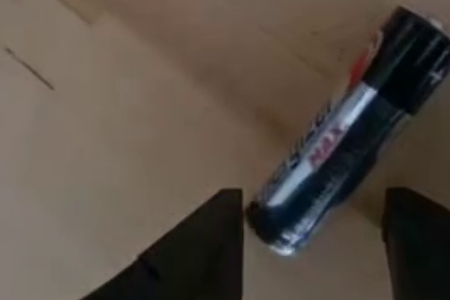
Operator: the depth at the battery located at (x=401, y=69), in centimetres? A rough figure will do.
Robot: 9 cm
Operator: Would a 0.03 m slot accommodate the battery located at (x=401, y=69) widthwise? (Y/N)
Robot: Y
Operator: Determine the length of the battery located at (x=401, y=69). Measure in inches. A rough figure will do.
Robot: 2 in
